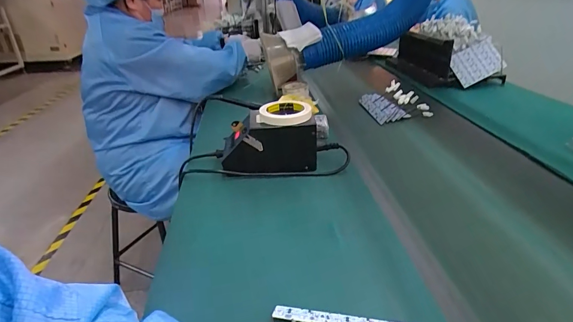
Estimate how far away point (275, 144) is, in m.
0.64
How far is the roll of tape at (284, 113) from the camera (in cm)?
66.8
